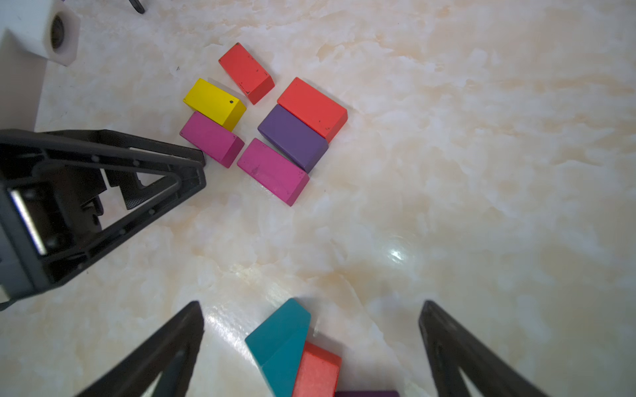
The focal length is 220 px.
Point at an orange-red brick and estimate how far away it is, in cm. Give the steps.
Pixel: (316, 373)
Endpoints: (298, 368), (338, 378)
Apparent size = sqrt((338 - 298)**2 + (378 - 368)**2) = 41 px
Physical size ~ 2.6 cm
Depth = focal length * physical size / apparent size = 220 * 2.6 / 41 = 14.0 cm
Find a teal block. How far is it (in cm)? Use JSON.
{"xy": [280, 340], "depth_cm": 14.2}
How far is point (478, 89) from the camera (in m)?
0.185
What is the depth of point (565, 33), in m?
0.182
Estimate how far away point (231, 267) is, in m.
0.189
